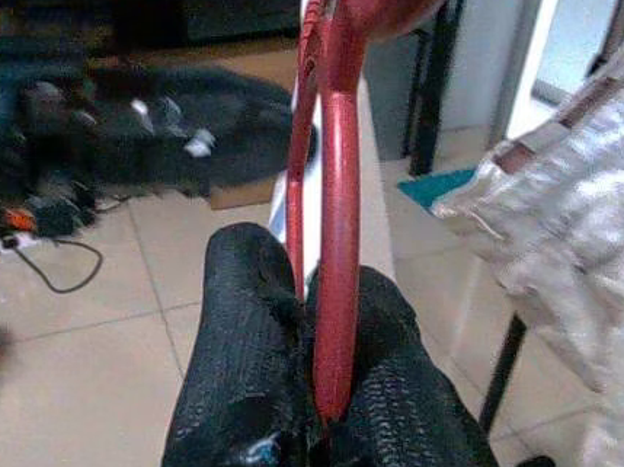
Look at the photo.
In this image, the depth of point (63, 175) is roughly 6 inches.
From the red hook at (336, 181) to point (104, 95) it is 5 inches.
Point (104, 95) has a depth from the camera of 6 inches.
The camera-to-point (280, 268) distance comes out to 3 inches.
